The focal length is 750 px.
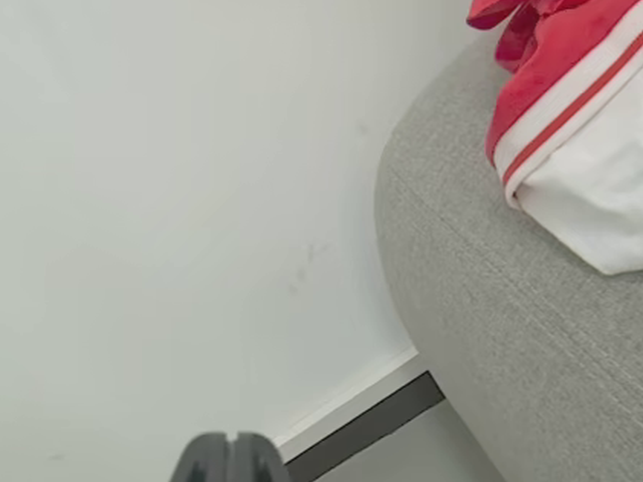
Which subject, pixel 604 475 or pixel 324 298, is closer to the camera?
pixel 604 475

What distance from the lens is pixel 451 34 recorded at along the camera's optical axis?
61.0 cm

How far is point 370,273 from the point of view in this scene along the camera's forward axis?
668mm

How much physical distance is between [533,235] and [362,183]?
0.331m

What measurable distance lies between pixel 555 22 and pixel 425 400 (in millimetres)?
503

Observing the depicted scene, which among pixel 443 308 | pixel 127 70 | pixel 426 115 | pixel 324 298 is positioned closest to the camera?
pixel 443 308

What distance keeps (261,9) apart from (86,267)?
0.774 feet

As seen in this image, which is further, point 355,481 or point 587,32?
point 355,481

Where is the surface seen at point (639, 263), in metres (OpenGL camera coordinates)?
(0.102, -0.008, -0.256)

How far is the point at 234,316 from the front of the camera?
65.1 cm

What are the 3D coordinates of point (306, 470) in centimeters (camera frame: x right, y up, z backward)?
(-1.5, -23.0, -72.5)

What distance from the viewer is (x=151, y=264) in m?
0.615

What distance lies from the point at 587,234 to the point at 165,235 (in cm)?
40.1

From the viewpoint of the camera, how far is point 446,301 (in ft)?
1.219

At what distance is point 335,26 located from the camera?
587 millimetres

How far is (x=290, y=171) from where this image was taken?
2.027 ft

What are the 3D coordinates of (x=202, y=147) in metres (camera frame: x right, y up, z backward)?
(-0.094, 0.071, -0.592)

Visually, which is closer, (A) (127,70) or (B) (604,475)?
(B) (604,475)

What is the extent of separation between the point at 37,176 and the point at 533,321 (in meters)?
0.409

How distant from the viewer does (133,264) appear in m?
0.611

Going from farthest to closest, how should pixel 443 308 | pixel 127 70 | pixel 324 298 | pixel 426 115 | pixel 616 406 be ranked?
pixel 324 298, pixel 127 70, pixel 426 115, pixel 443 308, pixel 616 406

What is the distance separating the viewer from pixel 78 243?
1.943ft

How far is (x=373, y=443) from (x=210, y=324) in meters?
0.222
